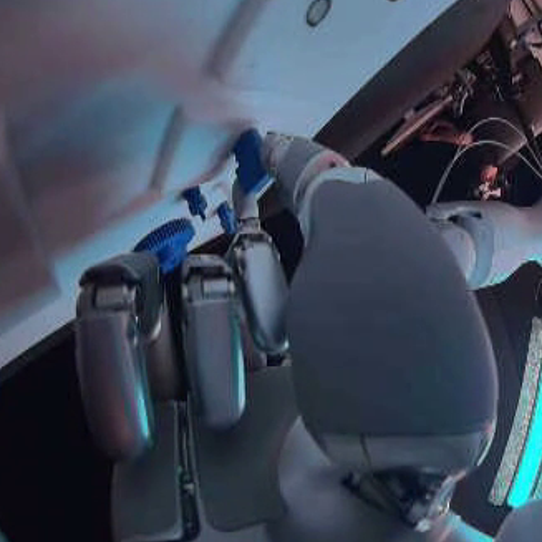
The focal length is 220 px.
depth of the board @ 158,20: 0.043 m
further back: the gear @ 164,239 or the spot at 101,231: The gear @ 164,239
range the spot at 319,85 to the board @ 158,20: 0.106 m
